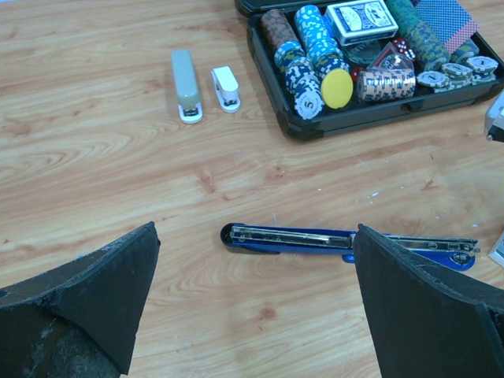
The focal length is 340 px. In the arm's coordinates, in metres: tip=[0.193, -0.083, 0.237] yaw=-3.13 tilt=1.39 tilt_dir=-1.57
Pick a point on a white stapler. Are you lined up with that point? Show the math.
White stapler: pixel (226, 84)
Going straight down, the gripper lands at: (248, 316)
Gap right in the picture ≈ -0.035 m
Gap up in the picture ≈ 0.278 m
Picture right, in the arm's axes = (cos(yaw), sin(yaw)) = (cos(-3.13), sin(-3.13)) = (-1.000, -0.012)
Picture up, in the arm's axes = (-sin(yaw), cos(yaw)) = (0.012, -1.000)
Move = gap right * picture right + gap up * picture up = -0.035 * (-1.000, -0.012) + 0.278 * (0.012, -1.000) = (0.038, -0.278) m
Target = tip + move = (0.193, -0.083) + (0.038, -0.278) = (0.231, -0.361) m
Distance to move = sqrt(0.038^2 + (-0.278)^2) = 0.281 m
Lined up (within 0.02 m)? 0.281 >= 0.02, so no
